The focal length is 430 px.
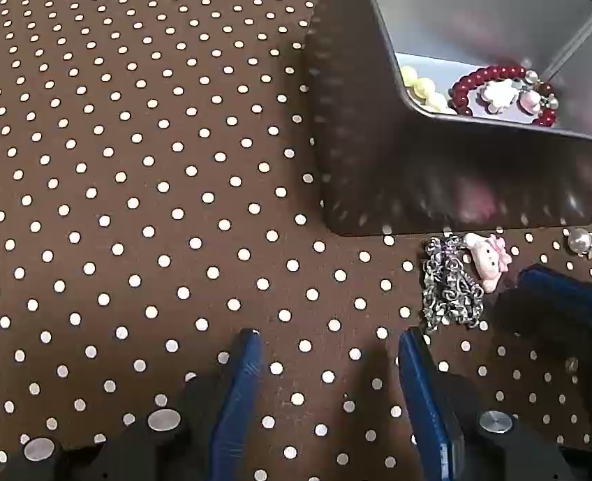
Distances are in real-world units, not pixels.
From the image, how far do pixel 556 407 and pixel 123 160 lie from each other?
0.633 feet

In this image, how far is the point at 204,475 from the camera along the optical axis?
0.235 feet

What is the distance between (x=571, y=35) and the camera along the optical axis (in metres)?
0.17

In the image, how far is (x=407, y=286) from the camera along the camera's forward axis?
0.492 ft

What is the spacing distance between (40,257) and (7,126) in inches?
2.46

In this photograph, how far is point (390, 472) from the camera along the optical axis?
124 mm

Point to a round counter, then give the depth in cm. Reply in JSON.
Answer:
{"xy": [66, 156], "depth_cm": 14.4}

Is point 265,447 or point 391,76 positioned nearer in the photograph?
point 391,76

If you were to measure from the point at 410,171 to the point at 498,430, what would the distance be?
0.07 metres

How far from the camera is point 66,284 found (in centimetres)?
12.7

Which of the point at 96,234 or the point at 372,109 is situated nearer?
the point at 372,109

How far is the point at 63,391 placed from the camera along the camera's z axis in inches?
4.52

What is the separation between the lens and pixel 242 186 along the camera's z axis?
15.3 centimetres

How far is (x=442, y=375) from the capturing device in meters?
0.10

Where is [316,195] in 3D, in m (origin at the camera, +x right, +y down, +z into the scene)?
(0.007, -0.017, 0.157)

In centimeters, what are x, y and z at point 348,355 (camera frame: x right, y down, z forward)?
(1.7, 3.8, 13.7)

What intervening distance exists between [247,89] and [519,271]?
13.6 cm

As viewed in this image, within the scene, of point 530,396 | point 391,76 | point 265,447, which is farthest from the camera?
point 530,396
